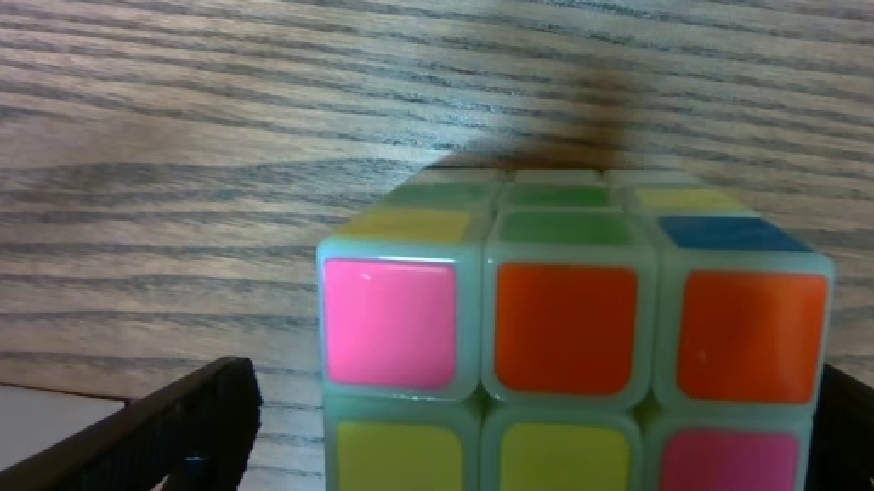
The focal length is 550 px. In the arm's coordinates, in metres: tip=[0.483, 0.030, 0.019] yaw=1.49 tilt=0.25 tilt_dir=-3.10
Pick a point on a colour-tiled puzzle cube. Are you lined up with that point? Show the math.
Colour-tiled puzzle cube: pixel (573, 315)
Going straight down, the gripper lands at: (513, 328)
Offset right in the image ≈ 0.008 m
Offset up in the image ≈ 0.028 m
Image right, in the arm's axes = (cos(yaw), sin(yaw)) = (cos(1.49), sin(1.49)) = (0.081, 0.997)
Image up, in the arm's axes = (-sin(yaw), cos(yaw)) = (-0.997, 0.081)
Move = offset right * image right + offset up * image up = 0.008 * (0.081, 0.997) + 0.028 * (-0.997, 0.081) = (-0.027, 0.010) m
Target = tip + move = (0.483, 0.030) + (-0.027, 0.010) = (0.456, 0.040) m
Length of the move = sqrt((-0.027)^2 + 0.010^2) = 0.029 m
Lined up (within 0.02 m)? 0.029 >= 0.02, so no
